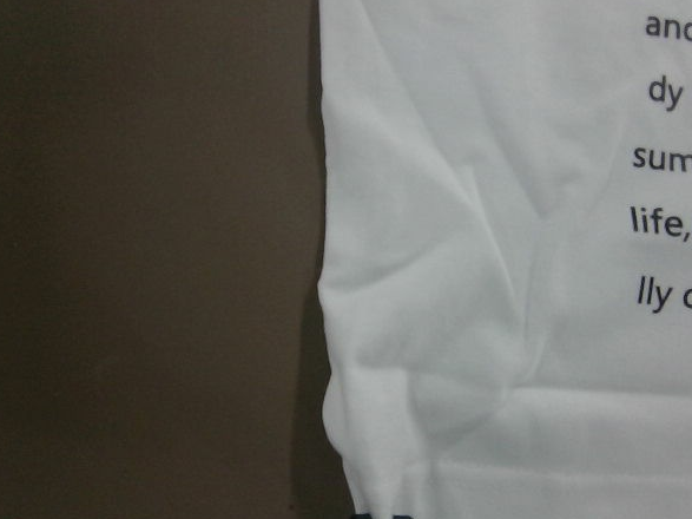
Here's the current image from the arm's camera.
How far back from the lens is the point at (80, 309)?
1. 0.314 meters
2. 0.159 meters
2
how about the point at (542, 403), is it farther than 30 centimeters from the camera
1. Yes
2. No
2
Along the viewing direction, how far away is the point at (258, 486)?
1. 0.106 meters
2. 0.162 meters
2
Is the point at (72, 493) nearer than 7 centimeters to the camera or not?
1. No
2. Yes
1
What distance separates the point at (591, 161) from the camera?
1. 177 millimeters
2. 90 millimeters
1
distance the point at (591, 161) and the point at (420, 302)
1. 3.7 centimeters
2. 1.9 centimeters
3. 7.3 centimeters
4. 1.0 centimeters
3
